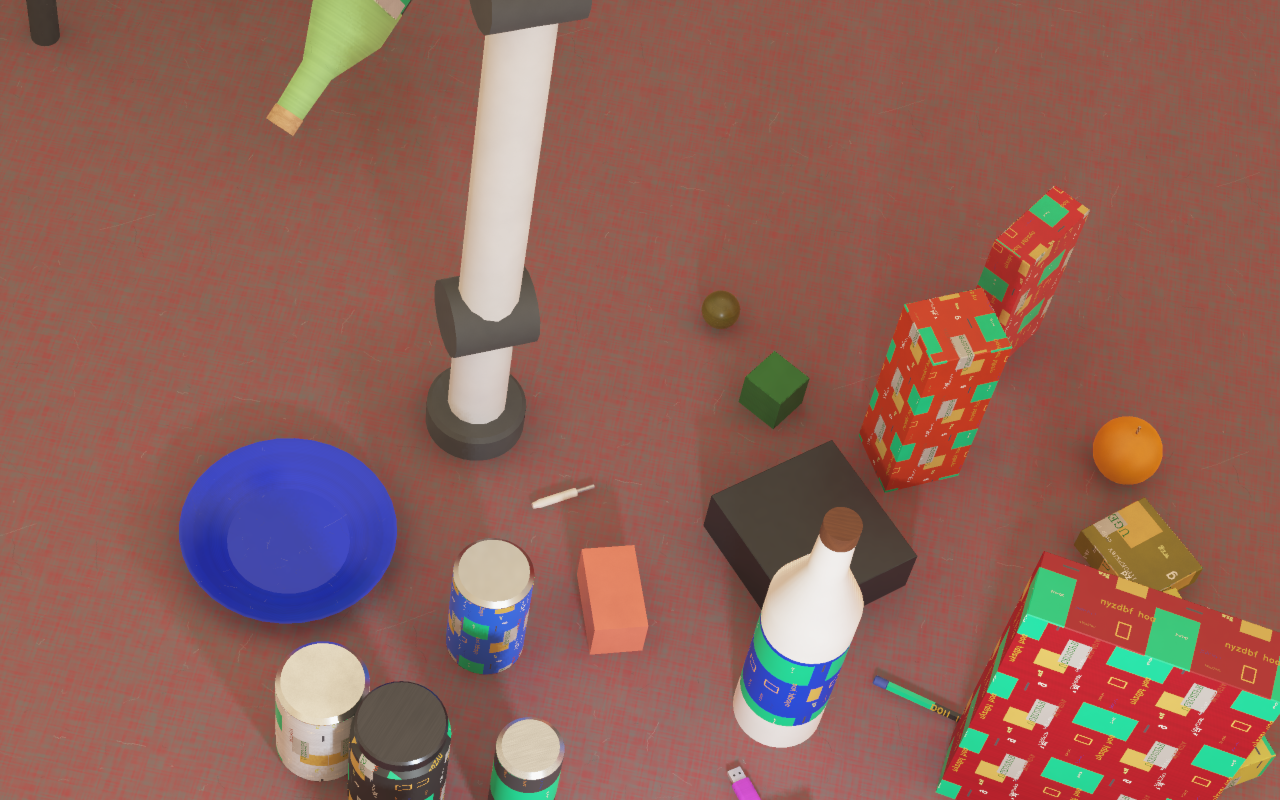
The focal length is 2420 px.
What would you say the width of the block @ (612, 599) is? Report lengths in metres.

0.05

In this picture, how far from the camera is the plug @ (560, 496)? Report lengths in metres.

2.14

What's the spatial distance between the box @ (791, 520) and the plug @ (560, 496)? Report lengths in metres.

0.21

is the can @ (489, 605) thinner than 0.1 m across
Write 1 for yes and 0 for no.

1

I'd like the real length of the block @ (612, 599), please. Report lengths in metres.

0.09

